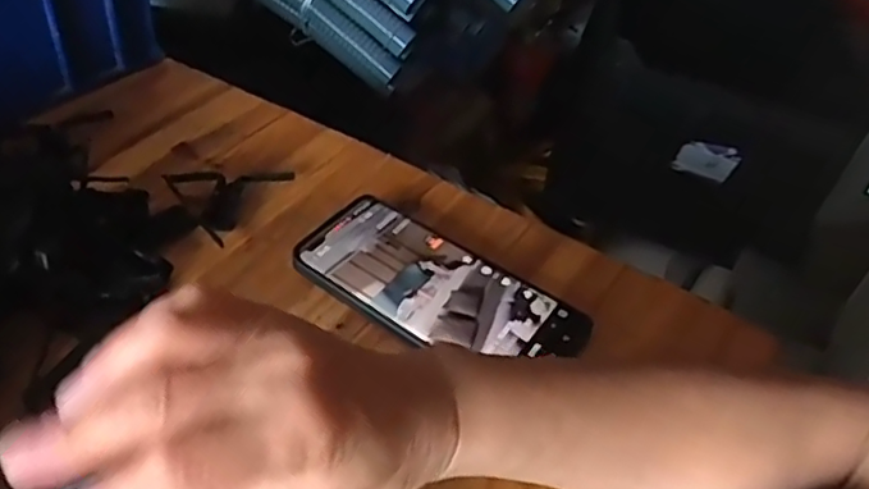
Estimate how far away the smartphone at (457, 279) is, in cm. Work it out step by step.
Edges: (328, 219), (574, 355)
Real size across the view ~ 16.4 cm
Apparent size = sqrt((574 - 328)**2 + (355 - 219)**2) = 281 px
Focal length ~ 710 px
Distance from the camera = focal length * real size / apparent size = 710 * 16.4 / 281 = 41.4 cm
